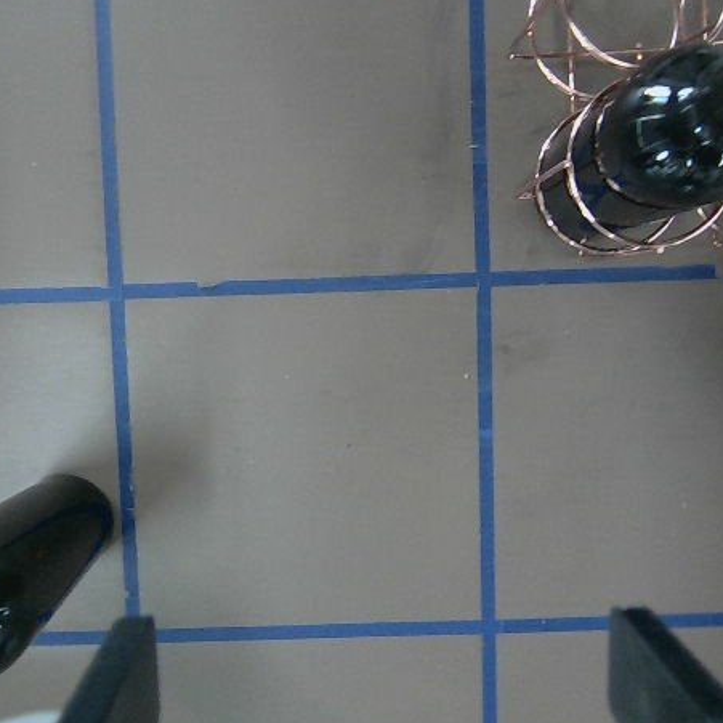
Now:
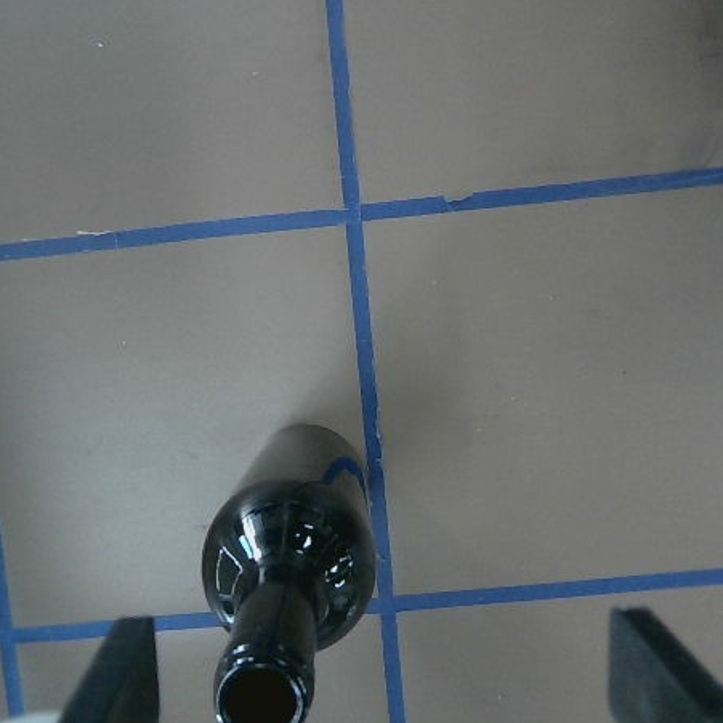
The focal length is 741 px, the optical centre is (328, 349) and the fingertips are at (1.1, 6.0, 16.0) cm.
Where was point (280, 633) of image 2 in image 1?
out of view
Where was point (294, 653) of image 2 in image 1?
out of view
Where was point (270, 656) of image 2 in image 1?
out of view
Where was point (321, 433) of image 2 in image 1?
[74, 484]
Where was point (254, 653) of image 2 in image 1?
out of view
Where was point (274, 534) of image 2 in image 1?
out of view
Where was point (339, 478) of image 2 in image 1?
[40, 534]
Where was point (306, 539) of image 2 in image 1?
out of view
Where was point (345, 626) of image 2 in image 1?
out of view
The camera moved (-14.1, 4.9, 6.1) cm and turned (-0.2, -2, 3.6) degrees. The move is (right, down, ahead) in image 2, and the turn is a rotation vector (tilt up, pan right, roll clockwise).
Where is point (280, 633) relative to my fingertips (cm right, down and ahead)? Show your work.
Match in image 1: out of view, so can't triangulate
Depth by eye ~ 22.3 cm
Right of the camera = (x - centre x) * depth / focal length = (280 - 328) * 22.3 / 741 = -1.4 cm
Down from the camera = (y - centre y) * depth / focal length = (633 - 349) * 22.3 / 741 = 8.5 cm
Offset = (right, down, depth) - fingertips = (-1.4, 8.5, 22.3) - (1.1, 6.0, 16.0) = (-2.5, 2.5, 6.3) cm
Between the fingers? no
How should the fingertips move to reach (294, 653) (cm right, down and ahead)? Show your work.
Match in image 1: out of view, so can't triangulate
Depth by eye ~ 21.4 cm
Right of the camera = (x - centre x) * depth / focal length = (294 - 328) * 21.4 / 741 = -1.0 cm
Down from the camera = (y - centre y) * depth / focal length = (653 - 349) * 21.4 / 741 = 8.8 cm
Offset = (right, down, depth) - fingertips = (-1.0, 8.8, 21.4) - (1.1, 6.0, 16.0) = (-2.1, 2.8, 5.4) cm
Between the fingers? no
